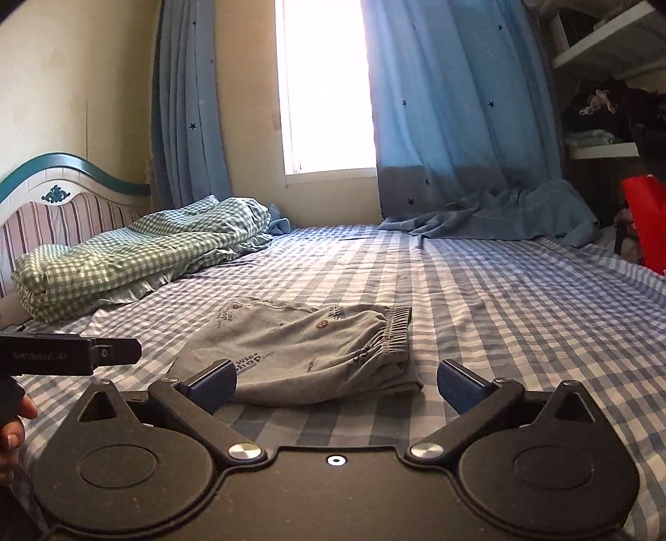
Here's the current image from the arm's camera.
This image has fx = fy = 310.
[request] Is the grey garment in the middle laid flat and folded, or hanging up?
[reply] Laid flat and folded
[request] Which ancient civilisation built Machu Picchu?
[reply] The Inca
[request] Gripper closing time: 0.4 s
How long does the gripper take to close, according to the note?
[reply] The gripper takes 0.4 s to close.
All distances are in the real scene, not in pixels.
[request] How far is pixel column 277, row 88 to pixel column 559, row 351? Answer in a sentence.
[reply] It comes to 1.63 m.
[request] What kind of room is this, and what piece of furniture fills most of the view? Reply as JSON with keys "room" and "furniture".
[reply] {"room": "bedroom", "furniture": "bed"}
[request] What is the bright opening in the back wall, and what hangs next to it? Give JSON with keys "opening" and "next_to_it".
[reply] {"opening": "window", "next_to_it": "blue curtains"}
